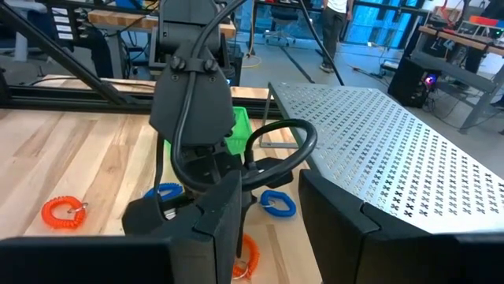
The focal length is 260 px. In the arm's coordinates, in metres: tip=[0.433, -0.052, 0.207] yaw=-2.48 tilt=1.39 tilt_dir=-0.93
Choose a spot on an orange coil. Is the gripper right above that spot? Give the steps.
Orange coil: at (58, 223)
Going straight down, the gripper lands: below the image
Gap right in the image ≈ -0.229 m
Gap up in the image ≈ 0.132 m
Image right, in the arm's axes = (cos(yaw), sin(yaw)) = (cos(-2.48), sin(-2.48)) = (-0.789, -0.614)
Image up, in the arm's axes = (-sin(yaw), cos(yaw)) = (0.614, -0.789)
Move = gap right × image right + gap up × image up = -0.229 × (-0.789, -0.614) + 0.132 × (0.614, -0.789) = (0.262, 0.036) m
New position = tip + move = (0.433, -0.052) + (0.262, 0.036) = (0.695, -0.016) m
Distance to move = √(0.262² + 0.036²) = 0.264 m
Lined up (within 0.02 m)? 0.264 ≥ 0.02, so no
